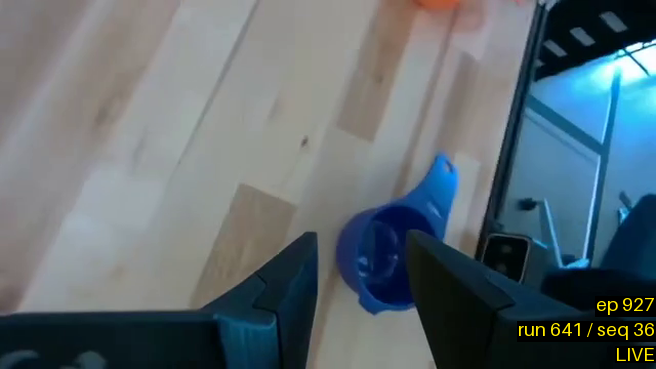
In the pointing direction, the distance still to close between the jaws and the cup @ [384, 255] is 14cm.
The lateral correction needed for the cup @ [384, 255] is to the right.
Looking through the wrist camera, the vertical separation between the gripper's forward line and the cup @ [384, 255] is 9cm down.
